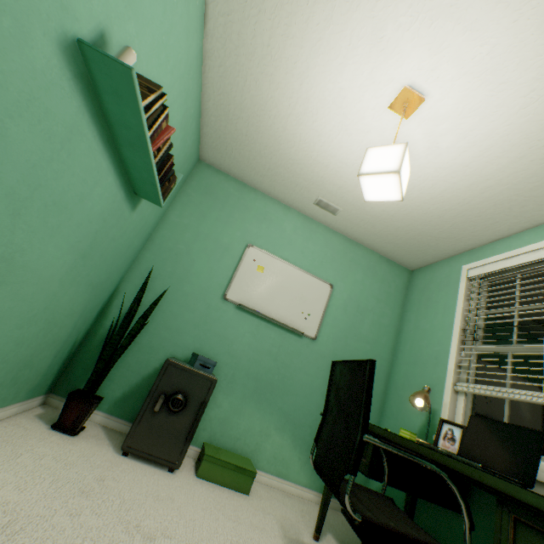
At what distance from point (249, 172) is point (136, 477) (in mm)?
2553

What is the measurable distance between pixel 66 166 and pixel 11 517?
52.3 inches

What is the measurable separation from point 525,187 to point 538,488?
1.77 m

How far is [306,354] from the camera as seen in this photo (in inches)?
104

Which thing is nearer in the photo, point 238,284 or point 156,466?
point 156,466

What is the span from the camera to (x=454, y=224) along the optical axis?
2.36 metres

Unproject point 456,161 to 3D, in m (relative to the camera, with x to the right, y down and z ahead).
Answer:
(1.25, -0.75, 1.84)

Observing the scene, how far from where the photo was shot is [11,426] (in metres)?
1.53

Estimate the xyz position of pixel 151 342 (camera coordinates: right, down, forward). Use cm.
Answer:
(-102, 60, 230)

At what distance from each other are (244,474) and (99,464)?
3.12 ft

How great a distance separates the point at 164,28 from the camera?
4.38ft

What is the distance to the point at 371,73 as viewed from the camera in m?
1.58

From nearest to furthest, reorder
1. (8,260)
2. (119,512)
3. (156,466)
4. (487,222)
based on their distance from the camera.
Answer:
1. (8,260)
2. (119,512)
3. (156,466)
4. (487,222)

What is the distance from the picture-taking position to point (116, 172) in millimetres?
1514

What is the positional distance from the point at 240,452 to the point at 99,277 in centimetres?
178

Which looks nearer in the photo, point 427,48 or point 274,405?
point 427,48

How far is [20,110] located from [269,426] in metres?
2.52

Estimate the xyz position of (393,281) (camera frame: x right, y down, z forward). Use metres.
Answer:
(1.41, 0.11, 3.14)

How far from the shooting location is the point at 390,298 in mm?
3062

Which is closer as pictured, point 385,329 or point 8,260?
point 8,260

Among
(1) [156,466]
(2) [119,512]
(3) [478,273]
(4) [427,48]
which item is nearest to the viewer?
(2) [119,512]

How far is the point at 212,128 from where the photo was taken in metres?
2.42

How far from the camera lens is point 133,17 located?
112 cm
